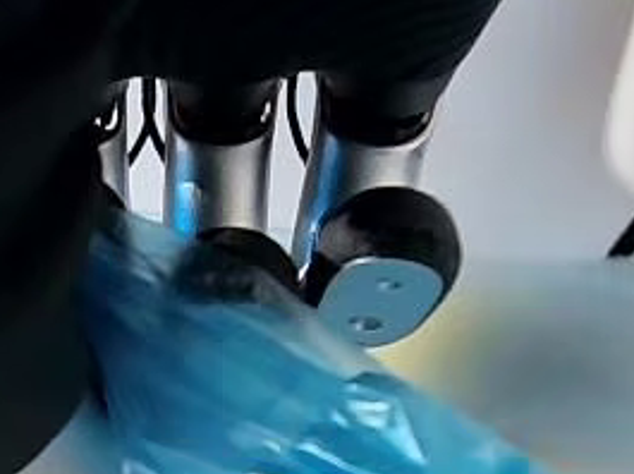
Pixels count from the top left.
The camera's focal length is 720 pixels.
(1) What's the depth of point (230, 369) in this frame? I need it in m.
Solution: 0.085
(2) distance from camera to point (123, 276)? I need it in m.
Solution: 0.086
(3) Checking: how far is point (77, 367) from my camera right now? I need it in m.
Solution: 0.074
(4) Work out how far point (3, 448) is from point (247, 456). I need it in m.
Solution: 0.027
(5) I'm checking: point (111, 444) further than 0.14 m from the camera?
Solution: Nope.
